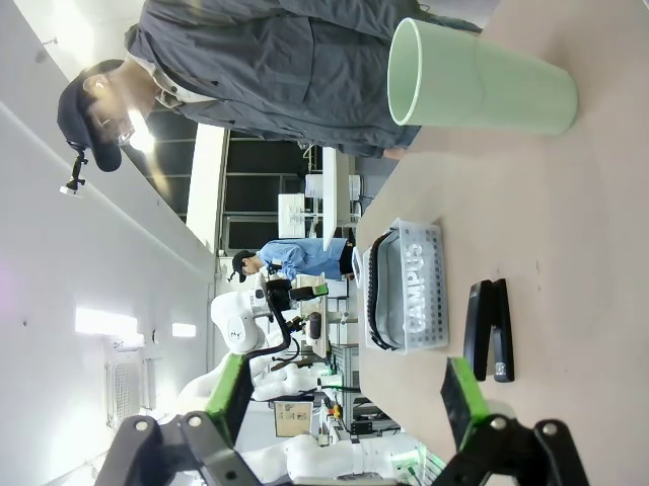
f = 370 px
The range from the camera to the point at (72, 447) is 171.0 centimeters.
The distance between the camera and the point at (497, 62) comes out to 23.4 centimeters.
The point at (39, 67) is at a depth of 168.7 centimeters.
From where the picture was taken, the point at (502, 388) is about 37.3 centimeters away.
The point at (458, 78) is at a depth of 23.1 centimeters.
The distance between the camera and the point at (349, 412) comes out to 221.2 centimeters.
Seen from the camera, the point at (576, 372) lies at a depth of 25.5 centimeters.
